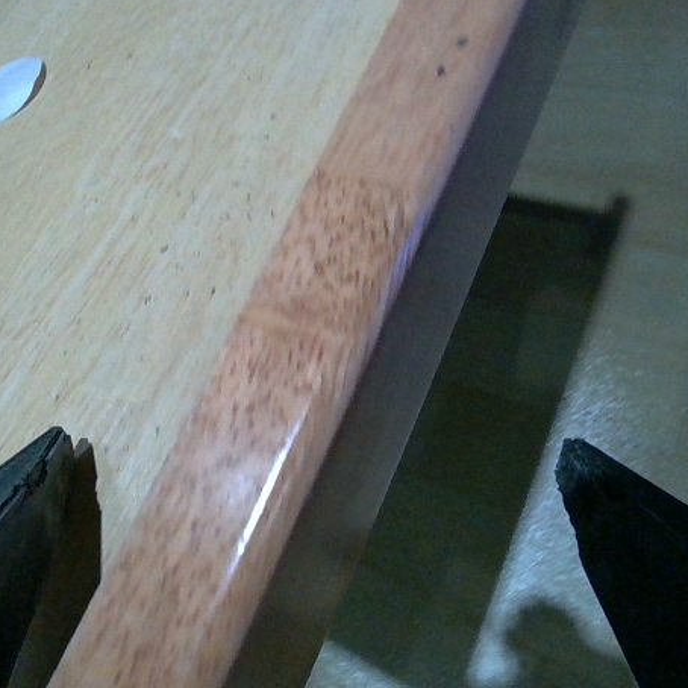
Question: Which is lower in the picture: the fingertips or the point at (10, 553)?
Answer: the point at (10, 553)

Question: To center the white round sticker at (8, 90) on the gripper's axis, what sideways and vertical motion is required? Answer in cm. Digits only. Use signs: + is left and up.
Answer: [7.8, 4.5]

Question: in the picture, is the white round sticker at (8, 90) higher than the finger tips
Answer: yes

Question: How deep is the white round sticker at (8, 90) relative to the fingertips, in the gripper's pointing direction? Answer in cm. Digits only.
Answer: 9.6

